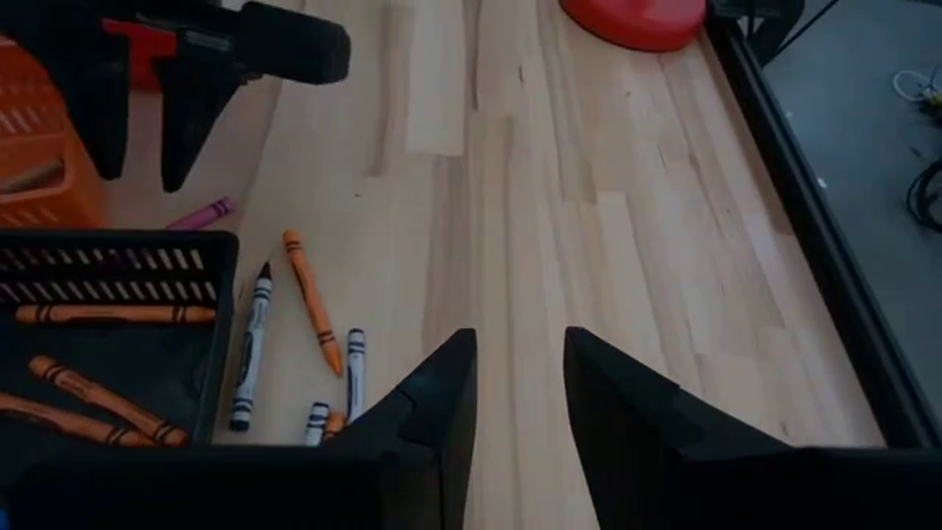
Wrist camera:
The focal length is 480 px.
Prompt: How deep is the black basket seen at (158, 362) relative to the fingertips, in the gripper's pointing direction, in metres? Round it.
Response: 0.11 m

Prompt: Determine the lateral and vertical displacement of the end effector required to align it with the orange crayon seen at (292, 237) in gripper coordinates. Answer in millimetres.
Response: 119 mm left, 26 mm down

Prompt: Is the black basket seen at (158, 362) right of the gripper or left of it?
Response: left

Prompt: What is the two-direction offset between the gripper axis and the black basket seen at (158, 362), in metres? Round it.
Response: 0.17 m left, 0.07 m down

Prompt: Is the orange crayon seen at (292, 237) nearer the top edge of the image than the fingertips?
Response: yes

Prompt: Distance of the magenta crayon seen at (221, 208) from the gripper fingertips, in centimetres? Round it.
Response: 24 cm

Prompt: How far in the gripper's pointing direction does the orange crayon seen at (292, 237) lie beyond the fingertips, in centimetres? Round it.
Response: 17 cm

